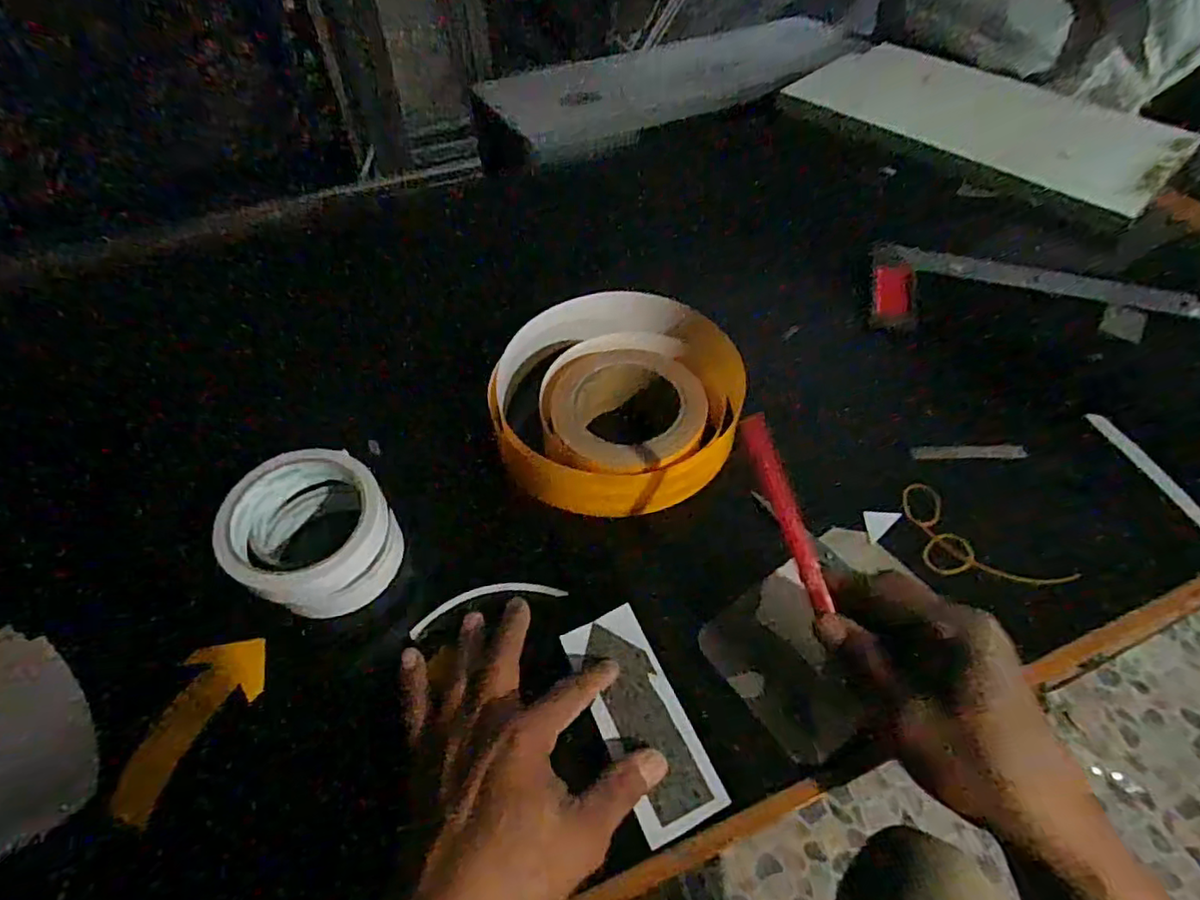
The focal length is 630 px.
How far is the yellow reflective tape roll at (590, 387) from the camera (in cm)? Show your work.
Endpoints: (488, 403), (745, 403)
Physical size ≈ 19.9 cm
Size in pixels = 745 - 488 = 257 px
Distance from the camera = focal length · physical size / size in pixels = 630 · 19.9 / 257 = 48.8 cm
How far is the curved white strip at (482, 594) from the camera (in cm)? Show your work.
Endpoints: (408, 637), (565, 591)
Physical size ≈ 10.8 cm
Size in pixels = √((565 - 408)² + (637 - 591)²) = 164 px
Distance from the camera = focal length · physical size / size in pixels = 630 · 10.8 / 164 = 41.5 cm
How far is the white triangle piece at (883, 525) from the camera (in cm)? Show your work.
Endpoints: (862, 515), (902, 515)
Physical size ≈ 2.9 cm
Size in pixels = 902 - 862 = 40 px
Distance from the camera = focal length · physical size / size in pixels = 630 · 2.9 / 40 = 45.7 cm
